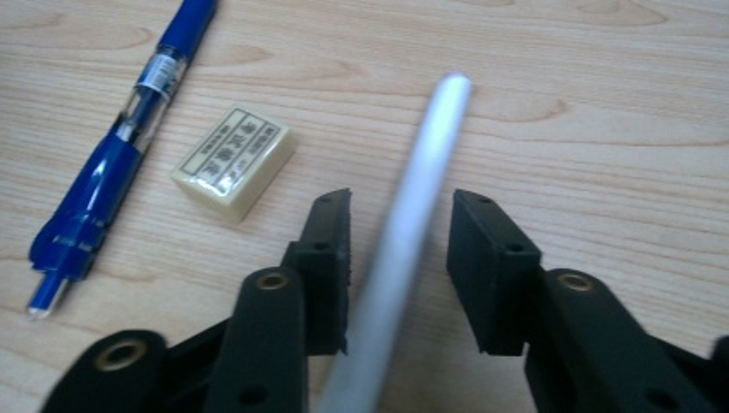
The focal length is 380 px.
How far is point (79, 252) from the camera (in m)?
0.103
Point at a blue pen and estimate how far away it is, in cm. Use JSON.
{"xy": [110, 155], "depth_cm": 11.4}
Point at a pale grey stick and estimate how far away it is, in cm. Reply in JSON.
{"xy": [413, 214], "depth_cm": 11.2}
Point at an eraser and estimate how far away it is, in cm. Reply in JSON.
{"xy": [234, 160], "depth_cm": 11.0}
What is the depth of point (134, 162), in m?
0.119
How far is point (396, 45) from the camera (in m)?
0.153
